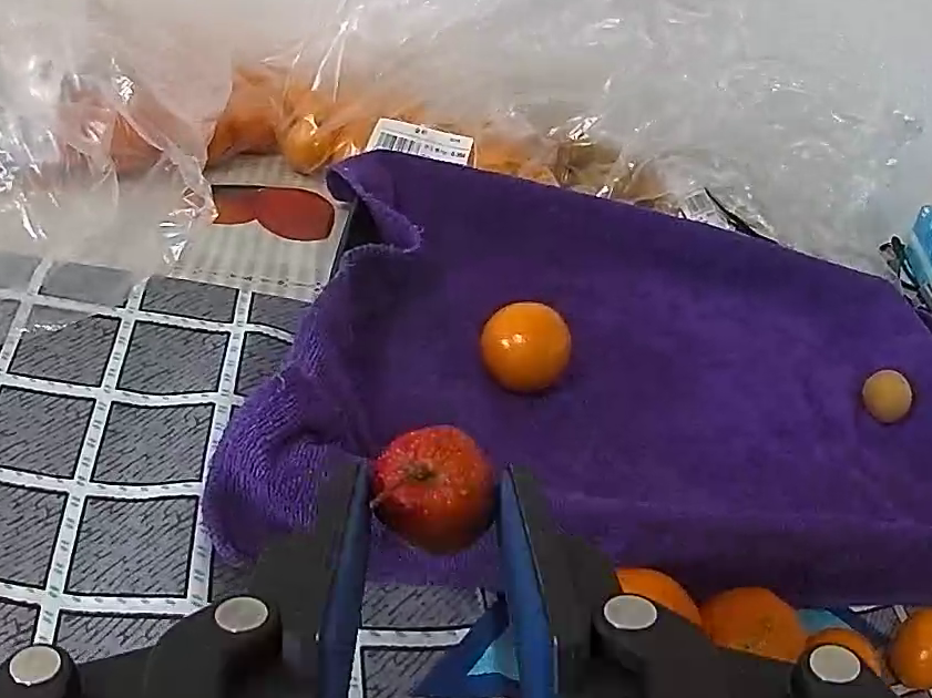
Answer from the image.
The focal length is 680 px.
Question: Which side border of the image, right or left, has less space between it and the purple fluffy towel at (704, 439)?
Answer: Right

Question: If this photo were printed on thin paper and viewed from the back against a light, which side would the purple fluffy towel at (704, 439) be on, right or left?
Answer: Left

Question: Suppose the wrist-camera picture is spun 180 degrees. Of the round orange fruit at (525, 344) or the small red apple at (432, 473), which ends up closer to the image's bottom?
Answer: The round orange fruit

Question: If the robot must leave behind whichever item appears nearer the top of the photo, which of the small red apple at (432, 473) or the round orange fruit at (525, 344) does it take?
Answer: The small red apple

